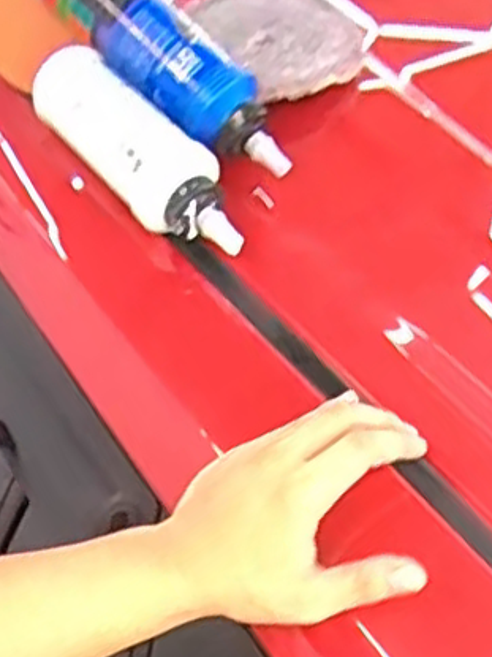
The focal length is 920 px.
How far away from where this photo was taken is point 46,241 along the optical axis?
2.508m

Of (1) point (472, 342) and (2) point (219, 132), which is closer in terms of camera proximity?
(2) point (219, 132)

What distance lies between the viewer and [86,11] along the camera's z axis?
2.249ft

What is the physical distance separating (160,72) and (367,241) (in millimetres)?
1929

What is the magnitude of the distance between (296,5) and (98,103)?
0.220 meters

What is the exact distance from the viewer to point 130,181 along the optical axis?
0.607 meters

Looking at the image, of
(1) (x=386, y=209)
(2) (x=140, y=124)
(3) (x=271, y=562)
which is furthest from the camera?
(1) (x=386, y=209)

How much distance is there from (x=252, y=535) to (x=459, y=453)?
93.42 inches

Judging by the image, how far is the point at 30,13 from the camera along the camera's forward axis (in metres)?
0.717

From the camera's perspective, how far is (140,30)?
25.87 inches

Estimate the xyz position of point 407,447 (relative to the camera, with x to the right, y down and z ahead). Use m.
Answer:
(0.085, 0.063, 0.489)

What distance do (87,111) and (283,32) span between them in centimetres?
19.0

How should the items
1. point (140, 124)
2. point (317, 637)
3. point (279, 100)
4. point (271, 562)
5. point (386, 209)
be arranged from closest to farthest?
point (271, 562) → point (140, 124) → point (279, 100) → point (317, 637) → point (386, 209)

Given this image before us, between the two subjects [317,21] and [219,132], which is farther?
[317,21]

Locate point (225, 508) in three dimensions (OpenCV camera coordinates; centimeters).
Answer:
(-1.1, 9.4, 47.4)

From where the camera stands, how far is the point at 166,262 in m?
2.665

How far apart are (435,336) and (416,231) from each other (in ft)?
1.053

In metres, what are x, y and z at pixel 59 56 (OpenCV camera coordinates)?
(-0.131, -0.189, 0.659)

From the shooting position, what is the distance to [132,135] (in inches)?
24.10

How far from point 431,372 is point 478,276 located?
432 millimetres

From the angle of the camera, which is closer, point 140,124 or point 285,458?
point 285,458

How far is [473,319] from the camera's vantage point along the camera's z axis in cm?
261.7

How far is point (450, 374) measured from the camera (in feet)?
8.746
